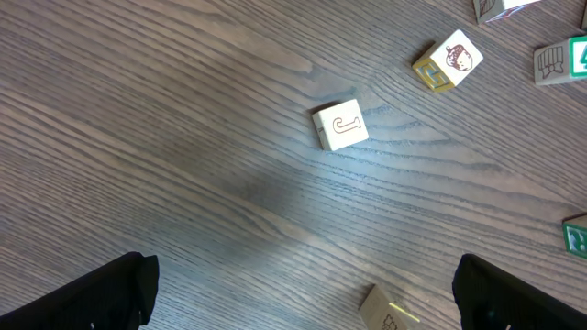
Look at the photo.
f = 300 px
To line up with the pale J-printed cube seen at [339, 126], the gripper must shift right.
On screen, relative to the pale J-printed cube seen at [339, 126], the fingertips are lower.
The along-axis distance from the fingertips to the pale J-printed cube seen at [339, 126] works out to 5.2 in.
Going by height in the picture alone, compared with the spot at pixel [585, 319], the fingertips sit higher.
